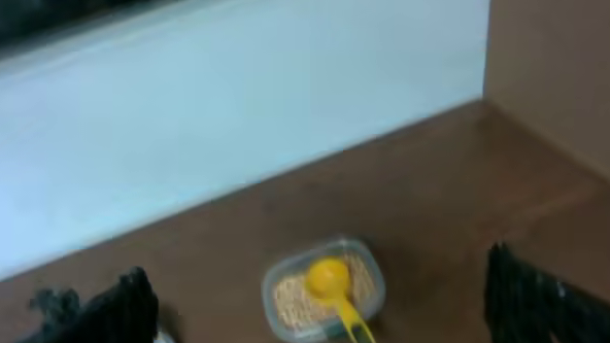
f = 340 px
The range from the camera to the pale wall at (x=239, y=100) is 62.7 centimeters.
The tub at (x=296, y=301) has a depth from the camera of 45.5 centimeters.
The camera's distance to pixel (x=236, y=258) comes out to 59.5 centimeters.
Depth-wise, of pixel (x=549, y=73) and pixel (x=304, y=269), the nearer is pixel (x=304, y=269).
Comparing how far pixel (x=435, y=105) and pixel (x=192, y=276) are from the camera, the farther is pixel (x=435, y=105).
The pale wall at (x=239, y=100) and the tub at (x=296, y=301) are 37.1 centimeters apart.
The real-world distance between pixel (x=304, y=269) and pixel (x=192, y=276) is approximately 22.1 centimeters.
The vector from pixel (x=589, y=128) to pixel (x=5, y=121) has a length of 98.8 centimeters.
